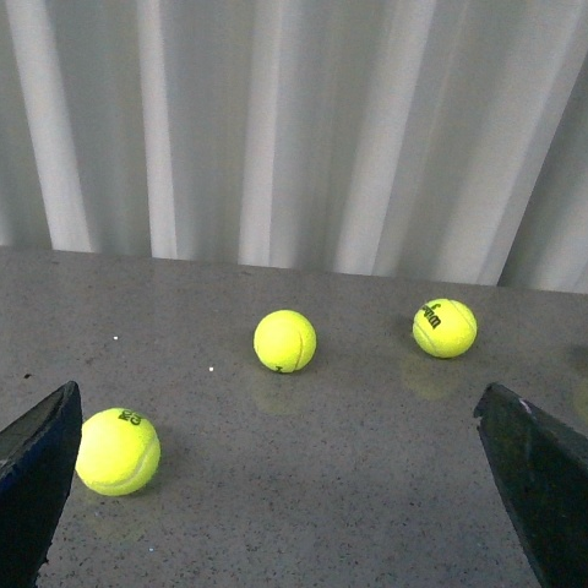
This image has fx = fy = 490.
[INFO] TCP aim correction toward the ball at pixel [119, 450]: 9.2 centimetres to the left; 20.7 centimetres down.
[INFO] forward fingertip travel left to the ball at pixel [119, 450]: 18.1 centimetres.
